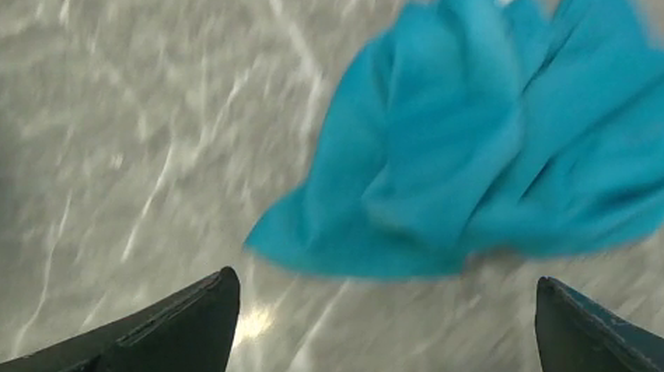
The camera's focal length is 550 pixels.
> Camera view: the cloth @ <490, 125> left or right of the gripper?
Right
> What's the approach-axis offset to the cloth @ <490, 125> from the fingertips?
6.2 inches
